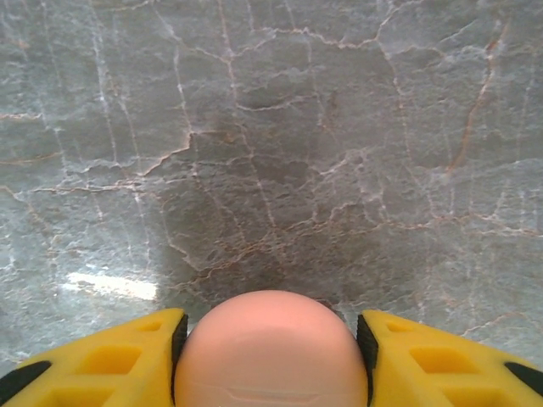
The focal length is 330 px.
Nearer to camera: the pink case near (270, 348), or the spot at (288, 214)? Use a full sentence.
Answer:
Between the pink case near (270, 348) and the spot at (288, 214), the one closer to the camera is the pink case near (270, 348).
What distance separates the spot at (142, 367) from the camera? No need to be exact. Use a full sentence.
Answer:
From where the picture was taken, the spot at (142, 367) is about 6cm away.
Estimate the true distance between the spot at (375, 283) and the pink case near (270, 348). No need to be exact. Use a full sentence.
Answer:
The spot at (375, 283) and the pink case near (270, 348) are 5cm apart.
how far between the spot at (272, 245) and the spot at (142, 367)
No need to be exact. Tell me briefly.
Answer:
The spot at (272, 245) and the spot at (142, 367) are 5cm apart.
